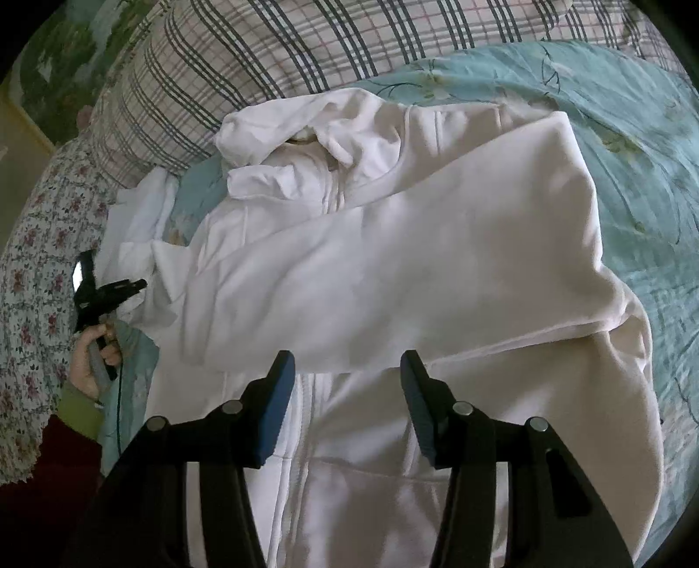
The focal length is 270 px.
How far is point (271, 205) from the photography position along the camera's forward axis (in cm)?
32.1

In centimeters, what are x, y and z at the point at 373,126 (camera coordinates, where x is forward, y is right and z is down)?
(29.0, 3.3, -20.1)

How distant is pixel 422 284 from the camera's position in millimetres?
200

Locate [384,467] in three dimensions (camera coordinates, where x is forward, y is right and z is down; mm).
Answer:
(137, 23, 110)

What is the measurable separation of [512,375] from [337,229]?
208 millimetres

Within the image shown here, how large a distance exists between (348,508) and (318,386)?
0.097 m

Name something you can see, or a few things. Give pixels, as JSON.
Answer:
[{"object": "pale blue floral bedsheet", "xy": [647, 144]}, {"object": "plaid pillow", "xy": [306, 48]}]

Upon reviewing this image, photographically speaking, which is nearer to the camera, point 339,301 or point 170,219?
point 339,301

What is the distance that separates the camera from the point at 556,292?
121mm

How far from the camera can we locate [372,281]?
0.732 feet

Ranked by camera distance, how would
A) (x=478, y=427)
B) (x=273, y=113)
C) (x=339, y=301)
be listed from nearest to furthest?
1. (x=478, y=427)
2. (x=339, y=301)
3. (x=273, y=113)

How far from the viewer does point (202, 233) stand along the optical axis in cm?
37.3

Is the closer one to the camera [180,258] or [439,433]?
[439,433]

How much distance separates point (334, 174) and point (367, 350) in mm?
211

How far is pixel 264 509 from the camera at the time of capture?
0.153 m

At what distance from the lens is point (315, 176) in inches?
11.90

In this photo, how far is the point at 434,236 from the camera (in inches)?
8.32

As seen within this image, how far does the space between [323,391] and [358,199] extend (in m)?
0.193
